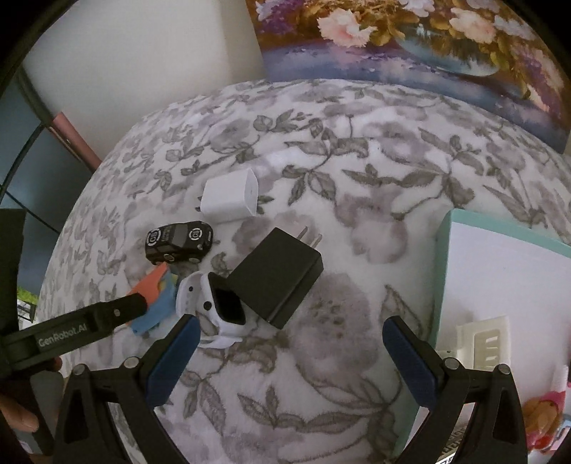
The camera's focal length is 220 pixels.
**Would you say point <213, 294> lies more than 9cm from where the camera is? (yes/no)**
yes

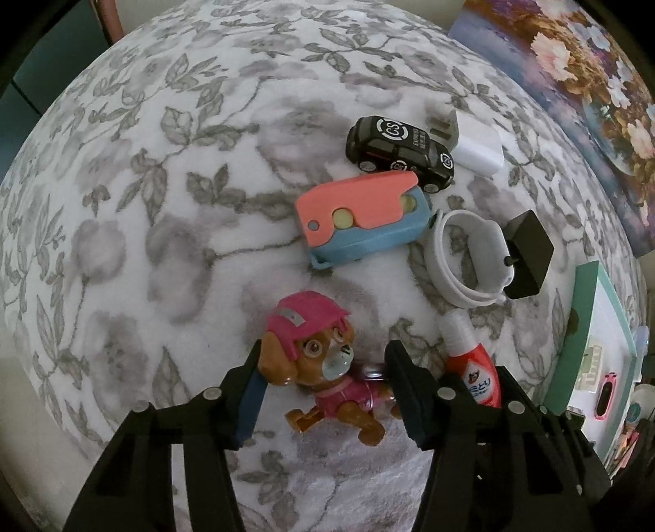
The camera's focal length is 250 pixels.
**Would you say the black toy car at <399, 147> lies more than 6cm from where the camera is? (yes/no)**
yes

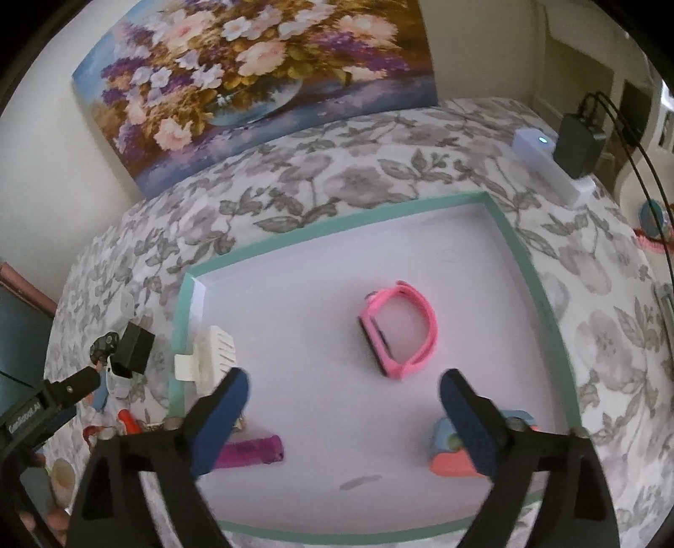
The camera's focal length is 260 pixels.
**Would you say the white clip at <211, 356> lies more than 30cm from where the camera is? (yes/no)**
no

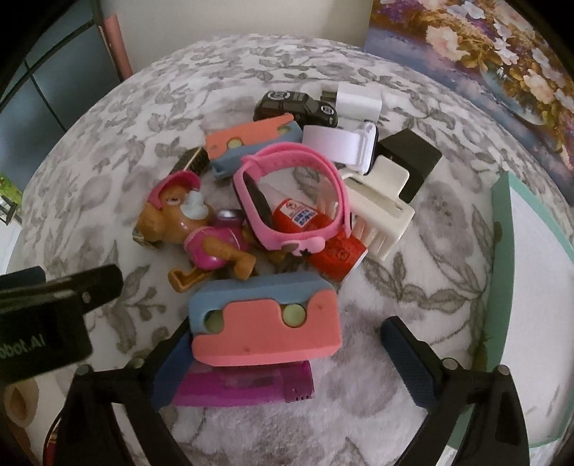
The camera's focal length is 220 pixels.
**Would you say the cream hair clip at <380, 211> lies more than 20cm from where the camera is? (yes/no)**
no

